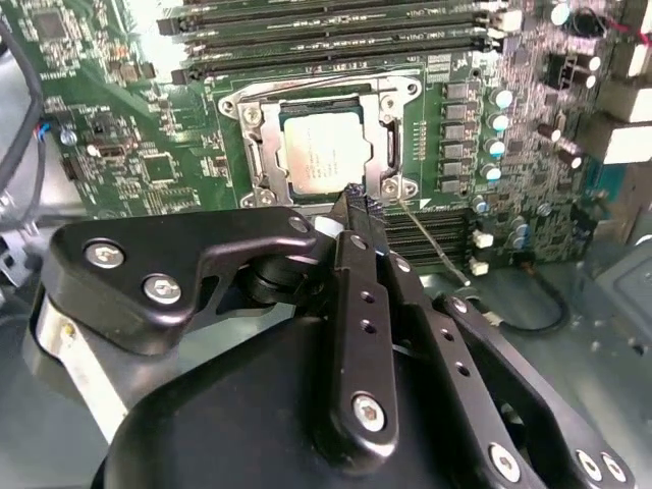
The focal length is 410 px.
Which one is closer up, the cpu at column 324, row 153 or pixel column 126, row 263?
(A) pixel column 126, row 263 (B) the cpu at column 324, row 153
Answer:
A
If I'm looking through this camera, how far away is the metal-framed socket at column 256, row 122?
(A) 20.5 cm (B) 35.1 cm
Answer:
A
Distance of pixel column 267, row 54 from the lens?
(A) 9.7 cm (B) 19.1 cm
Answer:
B
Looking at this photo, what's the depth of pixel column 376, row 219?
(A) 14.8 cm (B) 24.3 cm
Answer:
A
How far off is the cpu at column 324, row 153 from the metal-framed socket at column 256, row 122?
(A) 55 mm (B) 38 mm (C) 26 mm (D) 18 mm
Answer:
B
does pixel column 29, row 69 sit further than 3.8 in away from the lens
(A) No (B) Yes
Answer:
B
